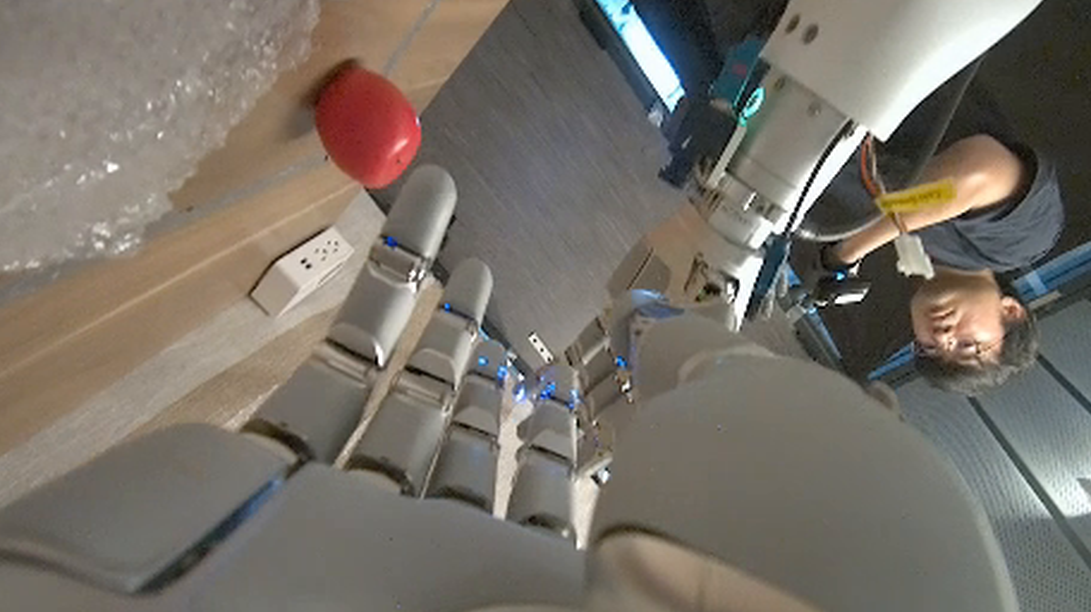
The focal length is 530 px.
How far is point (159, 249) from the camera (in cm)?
38.1
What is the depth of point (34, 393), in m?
0.401
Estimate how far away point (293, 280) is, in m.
0.698
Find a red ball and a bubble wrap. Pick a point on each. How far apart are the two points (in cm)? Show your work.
Red ball: pixel (364, 113), depth ≈ 38.9 cm
Bubble wrap: pixel (8, 70), depth ≈ 17.6 cm
Offset across the image ≈ 9.9 cm
Depth offset = 38.9 - 17.6 = 21.3 cm
Straight-line distance = √(offset across the image² + depth offset²) = √(9.9² + 21.3²) = 23.5 cm
